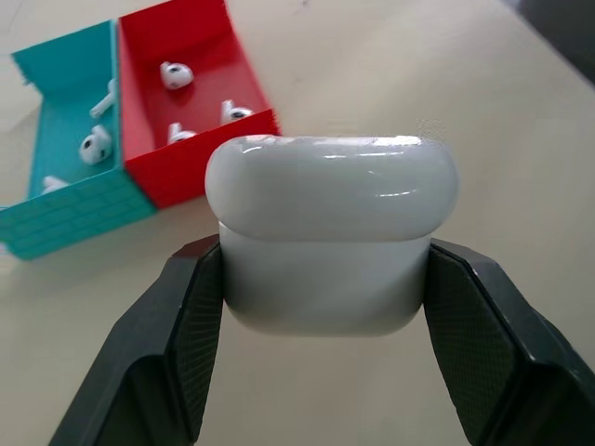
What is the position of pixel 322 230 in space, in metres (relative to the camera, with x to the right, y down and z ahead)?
(0.005, 0.001, 0.078)

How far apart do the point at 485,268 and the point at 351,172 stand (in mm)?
34

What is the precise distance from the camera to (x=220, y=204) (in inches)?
3.09

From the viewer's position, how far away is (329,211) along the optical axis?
3.01 inches

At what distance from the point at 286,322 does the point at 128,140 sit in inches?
7.45

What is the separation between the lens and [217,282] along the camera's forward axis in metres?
0.088

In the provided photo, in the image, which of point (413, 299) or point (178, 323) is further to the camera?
point (413, 299)

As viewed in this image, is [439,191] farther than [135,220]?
No

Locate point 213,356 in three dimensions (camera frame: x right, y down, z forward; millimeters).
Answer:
(-19, 30, 84)

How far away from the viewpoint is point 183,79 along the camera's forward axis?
0.309 metres

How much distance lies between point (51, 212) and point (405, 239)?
8.96 inches

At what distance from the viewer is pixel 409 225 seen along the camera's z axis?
3.07 inches

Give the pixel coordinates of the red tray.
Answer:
[200, 103]

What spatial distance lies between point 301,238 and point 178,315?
0.030m

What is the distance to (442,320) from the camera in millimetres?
83

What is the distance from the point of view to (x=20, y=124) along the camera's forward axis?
34.9cm

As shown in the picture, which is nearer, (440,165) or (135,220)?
(440,165)

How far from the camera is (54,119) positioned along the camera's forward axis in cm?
33.5
